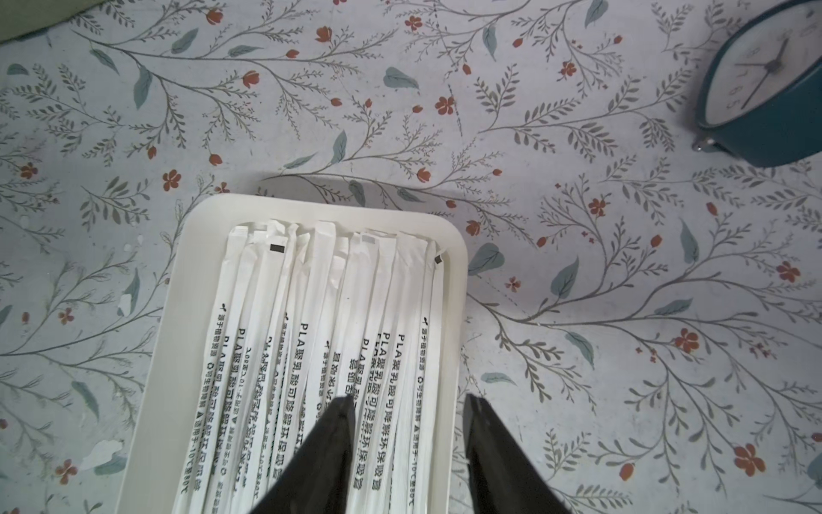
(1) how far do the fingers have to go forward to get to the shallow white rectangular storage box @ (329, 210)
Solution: 5.5 inches
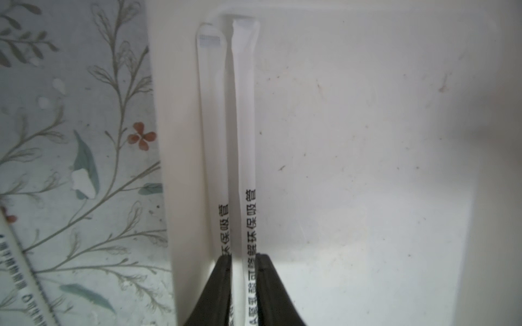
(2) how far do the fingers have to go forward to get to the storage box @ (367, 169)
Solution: 1.1 inches
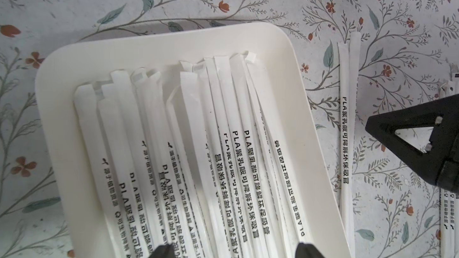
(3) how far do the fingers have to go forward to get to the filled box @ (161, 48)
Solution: 4.4 inches
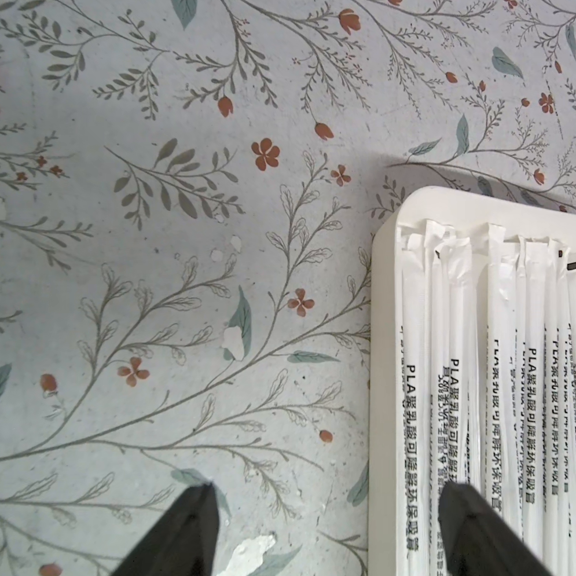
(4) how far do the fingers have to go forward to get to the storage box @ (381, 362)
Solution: 4.3 inches
